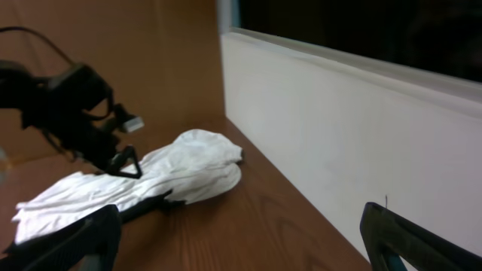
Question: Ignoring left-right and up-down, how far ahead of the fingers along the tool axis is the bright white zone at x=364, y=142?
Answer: Around 0.33 m.

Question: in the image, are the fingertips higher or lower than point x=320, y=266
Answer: Higher.

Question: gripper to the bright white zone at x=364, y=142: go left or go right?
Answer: Right.

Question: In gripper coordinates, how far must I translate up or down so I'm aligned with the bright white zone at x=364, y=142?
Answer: Down: 0.13 m.

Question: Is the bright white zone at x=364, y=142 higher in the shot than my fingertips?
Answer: Yes.

